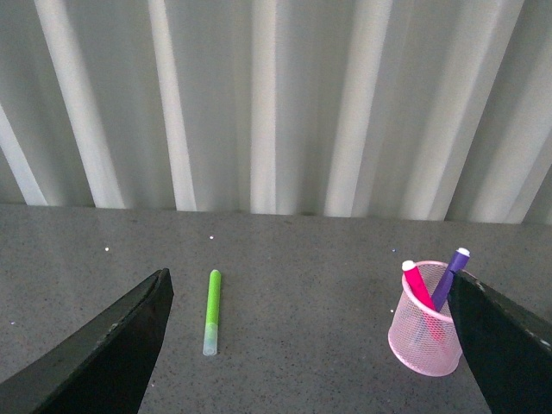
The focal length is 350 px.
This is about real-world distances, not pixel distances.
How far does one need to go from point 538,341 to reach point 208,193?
61.1cm

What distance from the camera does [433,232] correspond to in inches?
25.24

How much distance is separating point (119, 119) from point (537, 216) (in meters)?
0.820

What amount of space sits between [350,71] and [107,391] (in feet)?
1.796

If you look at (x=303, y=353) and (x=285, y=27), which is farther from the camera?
(x=285, y=27)

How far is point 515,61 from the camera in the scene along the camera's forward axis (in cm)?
54.7

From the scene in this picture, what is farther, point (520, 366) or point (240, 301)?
point (240, 301)

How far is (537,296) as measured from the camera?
19.82 inches

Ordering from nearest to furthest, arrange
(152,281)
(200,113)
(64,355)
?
(64,355), (152,281), (200,113)

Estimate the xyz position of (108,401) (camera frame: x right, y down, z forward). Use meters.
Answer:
(-0.034, 0.039, 0.069)

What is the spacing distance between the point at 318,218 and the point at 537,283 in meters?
0.365

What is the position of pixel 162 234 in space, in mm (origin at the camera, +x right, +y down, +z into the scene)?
(-197, 38, 599)

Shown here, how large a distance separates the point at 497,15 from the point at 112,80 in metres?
0.581

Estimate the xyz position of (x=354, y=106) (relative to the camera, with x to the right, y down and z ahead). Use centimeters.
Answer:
(12.5, -16.9, 55.0)

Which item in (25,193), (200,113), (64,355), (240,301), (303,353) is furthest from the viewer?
(25,193)

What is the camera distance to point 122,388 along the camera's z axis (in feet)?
0.245

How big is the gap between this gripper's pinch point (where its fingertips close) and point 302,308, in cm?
37.9

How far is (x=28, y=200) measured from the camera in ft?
2.167

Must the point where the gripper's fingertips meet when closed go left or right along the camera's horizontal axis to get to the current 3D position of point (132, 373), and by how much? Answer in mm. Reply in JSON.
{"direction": "left", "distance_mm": 42}

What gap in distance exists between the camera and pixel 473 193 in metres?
0.683

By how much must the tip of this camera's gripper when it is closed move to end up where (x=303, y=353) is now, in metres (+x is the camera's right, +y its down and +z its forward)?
(0.023, 0.145, 0.303)

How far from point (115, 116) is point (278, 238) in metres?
0.345

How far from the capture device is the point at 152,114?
1.965 feet

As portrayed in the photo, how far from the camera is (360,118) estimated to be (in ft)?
1.819

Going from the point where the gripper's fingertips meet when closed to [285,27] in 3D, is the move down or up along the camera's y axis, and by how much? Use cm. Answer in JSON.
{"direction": "up", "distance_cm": 28.5}

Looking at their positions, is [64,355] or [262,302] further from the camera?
[262,302]

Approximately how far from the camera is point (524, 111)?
1.870 feet
